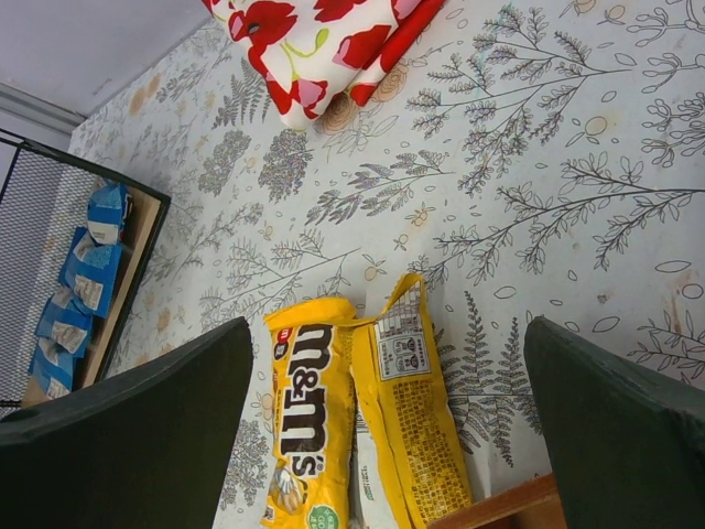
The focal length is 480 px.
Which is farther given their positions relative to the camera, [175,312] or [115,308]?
[115,308]

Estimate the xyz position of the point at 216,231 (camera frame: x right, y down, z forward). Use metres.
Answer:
(-0.109, -0.026, 0.396)

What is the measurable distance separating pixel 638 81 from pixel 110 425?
8.62 inches

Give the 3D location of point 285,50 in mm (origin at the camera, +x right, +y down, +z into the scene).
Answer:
(-40, -132, 297)

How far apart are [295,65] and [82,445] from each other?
0.870ft

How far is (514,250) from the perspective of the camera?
21.0 cm

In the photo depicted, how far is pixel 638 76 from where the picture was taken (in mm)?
190

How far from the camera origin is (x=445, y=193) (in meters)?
0.24

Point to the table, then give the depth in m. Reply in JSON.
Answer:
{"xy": [359, 419], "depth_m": 0.218}

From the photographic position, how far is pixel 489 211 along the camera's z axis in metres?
0.23

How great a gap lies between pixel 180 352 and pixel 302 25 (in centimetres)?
25.3

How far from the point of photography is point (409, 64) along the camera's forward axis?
28.7cm

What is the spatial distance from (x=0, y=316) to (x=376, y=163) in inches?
26.72

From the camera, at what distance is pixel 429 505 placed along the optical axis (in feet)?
0.61

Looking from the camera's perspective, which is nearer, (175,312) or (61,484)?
(61,484)

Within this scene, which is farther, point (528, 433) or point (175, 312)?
point (175, 312)

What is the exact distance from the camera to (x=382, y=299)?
257 millimetres

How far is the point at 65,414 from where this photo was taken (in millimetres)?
78
